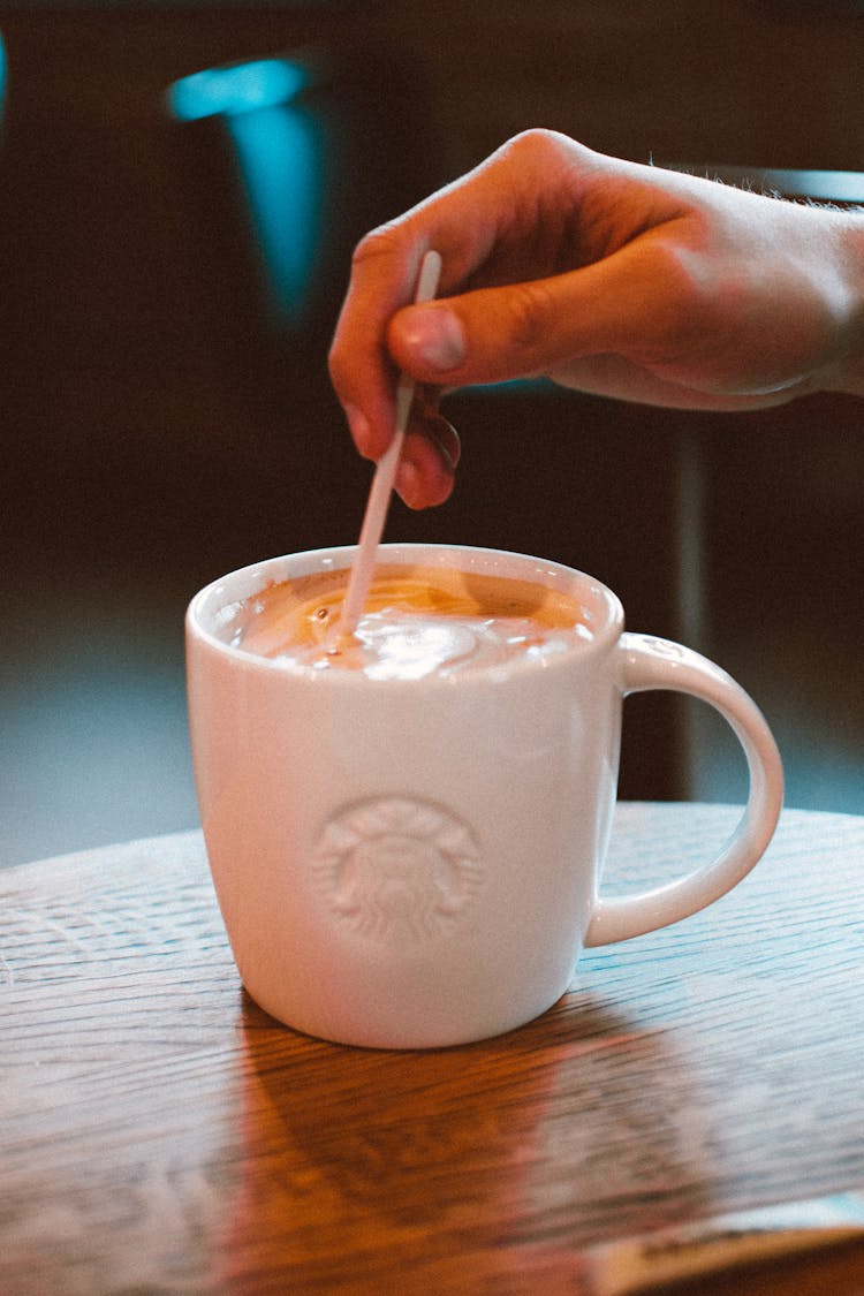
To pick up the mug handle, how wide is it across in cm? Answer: 4.0 cm.
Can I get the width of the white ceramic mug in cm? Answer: 11.5 cm.
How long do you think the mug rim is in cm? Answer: 9.4 cm.
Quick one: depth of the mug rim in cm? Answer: 51.3 cm.
